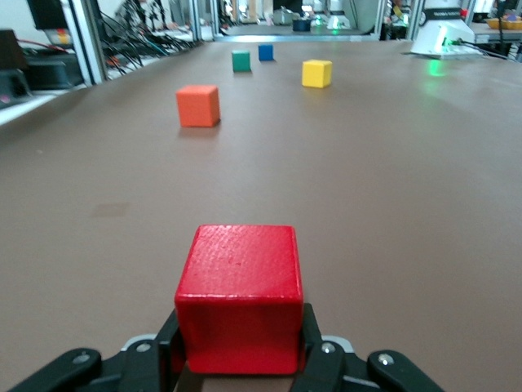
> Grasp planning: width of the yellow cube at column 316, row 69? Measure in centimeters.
about 6.2 centimeters
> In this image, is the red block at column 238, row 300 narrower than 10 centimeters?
yes
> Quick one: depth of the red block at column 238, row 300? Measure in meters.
about 0.121 meters
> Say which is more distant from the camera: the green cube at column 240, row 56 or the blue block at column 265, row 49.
the blue block
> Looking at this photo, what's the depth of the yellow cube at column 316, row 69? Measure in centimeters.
about 67.3 centimeters
